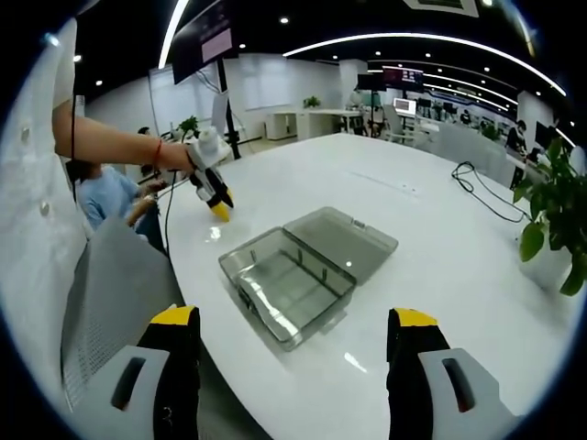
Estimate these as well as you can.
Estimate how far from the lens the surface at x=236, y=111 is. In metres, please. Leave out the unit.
4.207

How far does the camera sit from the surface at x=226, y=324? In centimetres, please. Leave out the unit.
22.5

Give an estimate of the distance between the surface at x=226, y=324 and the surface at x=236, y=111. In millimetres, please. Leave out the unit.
5191

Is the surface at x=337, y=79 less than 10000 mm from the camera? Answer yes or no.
Yes.

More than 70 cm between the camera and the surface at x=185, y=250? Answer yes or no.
No.

